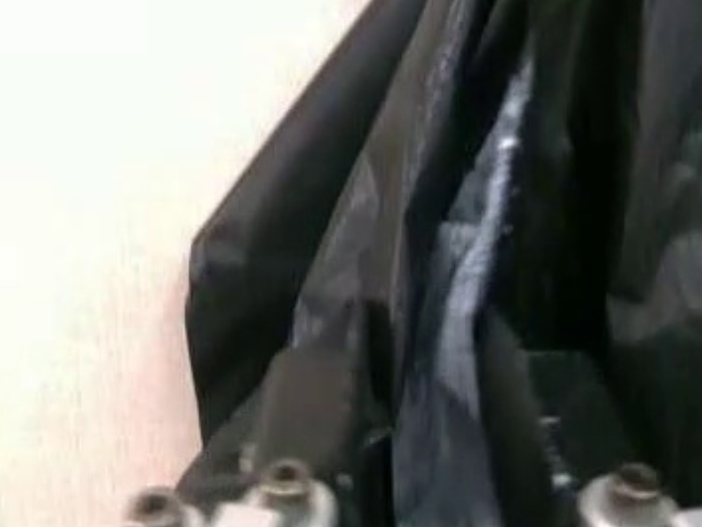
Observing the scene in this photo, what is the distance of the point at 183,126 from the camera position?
0.161 metres

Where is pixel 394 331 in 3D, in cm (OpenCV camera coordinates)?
(1.0, 1.1, 13.6)

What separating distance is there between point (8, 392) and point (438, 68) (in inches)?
4.78

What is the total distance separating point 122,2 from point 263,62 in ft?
0.110

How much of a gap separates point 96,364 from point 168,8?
6.9 cm

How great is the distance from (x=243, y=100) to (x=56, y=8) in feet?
0.144

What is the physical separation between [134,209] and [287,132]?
4.1 cm

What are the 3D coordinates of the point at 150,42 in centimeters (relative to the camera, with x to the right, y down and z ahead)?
(-4.7, -3.9, 15.7)

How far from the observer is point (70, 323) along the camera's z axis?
6.44 inches

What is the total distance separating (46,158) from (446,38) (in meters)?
0.095

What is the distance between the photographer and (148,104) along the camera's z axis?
0.159 m

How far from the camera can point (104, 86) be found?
0.514 feet

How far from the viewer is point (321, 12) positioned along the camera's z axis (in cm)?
16.3

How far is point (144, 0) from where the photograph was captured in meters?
0.155

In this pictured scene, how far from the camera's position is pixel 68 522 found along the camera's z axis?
6.78 inches

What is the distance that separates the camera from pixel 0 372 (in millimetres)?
162

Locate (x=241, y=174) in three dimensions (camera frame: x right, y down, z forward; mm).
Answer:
(-27, -16, 165)

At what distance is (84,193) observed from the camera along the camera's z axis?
0.159 m
